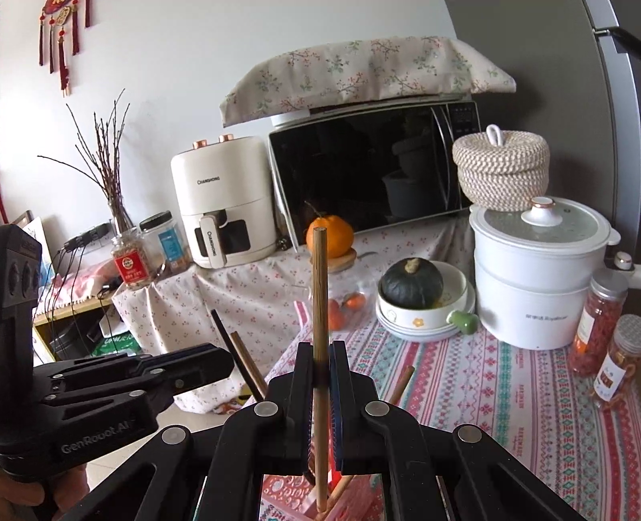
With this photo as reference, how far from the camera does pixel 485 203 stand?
16.13 inches

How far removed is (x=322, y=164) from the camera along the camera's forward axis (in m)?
0.553

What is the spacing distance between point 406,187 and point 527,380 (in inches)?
17.67

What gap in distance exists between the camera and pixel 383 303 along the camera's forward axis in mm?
458

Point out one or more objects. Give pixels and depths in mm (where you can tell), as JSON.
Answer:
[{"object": "upright wooden chopstick", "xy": [319, 289]}, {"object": "holder", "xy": [281, 495], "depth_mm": 206}]

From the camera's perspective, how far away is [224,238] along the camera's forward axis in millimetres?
631

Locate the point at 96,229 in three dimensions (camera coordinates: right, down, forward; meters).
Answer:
(-0.800, -0.143, 0.801)

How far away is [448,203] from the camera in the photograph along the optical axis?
2.016 feet

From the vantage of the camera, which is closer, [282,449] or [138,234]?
[282,449]

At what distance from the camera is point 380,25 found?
2.255 ft

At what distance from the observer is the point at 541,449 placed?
21.8 cm

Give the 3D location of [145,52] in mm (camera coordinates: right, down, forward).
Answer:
(-595, -732, 639)

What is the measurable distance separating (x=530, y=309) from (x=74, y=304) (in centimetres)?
110.5

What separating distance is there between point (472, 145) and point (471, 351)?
0.328 meters

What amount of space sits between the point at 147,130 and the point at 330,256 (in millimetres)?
779

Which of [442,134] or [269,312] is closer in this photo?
[442,134]

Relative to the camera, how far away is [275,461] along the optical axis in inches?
2.57

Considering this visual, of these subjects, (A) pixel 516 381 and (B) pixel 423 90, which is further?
(B) pixel 423 90
